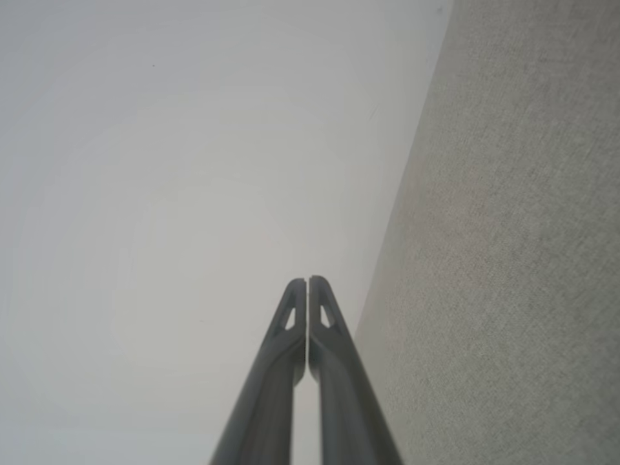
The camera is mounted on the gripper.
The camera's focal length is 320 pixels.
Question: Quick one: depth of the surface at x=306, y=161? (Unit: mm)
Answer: 515 millimetres.

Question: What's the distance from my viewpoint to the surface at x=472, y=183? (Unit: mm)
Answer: 233 millimetres.

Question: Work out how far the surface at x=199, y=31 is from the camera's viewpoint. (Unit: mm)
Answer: 428 millimetres.

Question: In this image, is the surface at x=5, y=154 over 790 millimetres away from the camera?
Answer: No.

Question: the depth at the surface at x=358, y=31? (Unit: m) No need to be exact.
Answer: 0.47 metres.

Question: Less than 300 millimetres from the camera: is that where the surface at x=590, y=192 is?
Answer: Yes.

